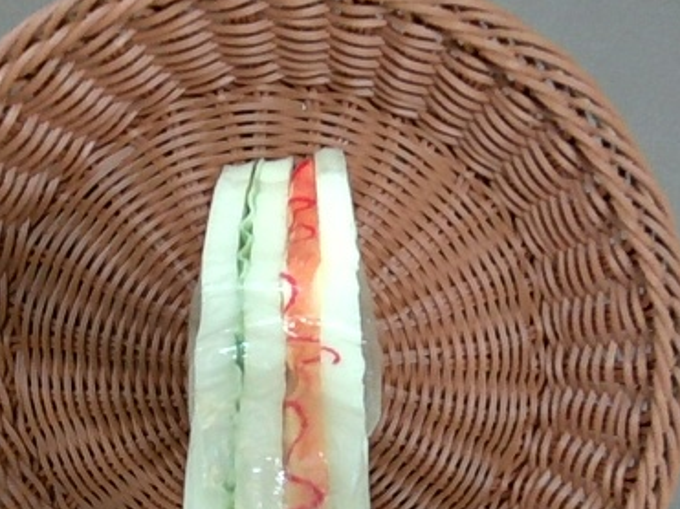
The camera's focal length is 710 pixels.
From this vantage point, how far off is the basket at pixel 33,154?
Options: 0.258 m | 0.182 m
0.258 m
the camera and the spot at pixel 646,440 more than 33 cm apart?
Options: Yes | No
No
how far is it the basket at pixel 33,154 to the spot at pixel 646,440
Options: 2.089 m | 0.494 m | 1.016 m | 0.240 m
0.240 m
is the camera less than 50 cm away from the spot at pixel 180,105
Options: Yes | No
Yes
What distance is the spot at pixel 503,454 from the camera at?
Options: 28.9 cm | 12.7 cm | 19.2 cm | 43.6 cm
28.9 cm
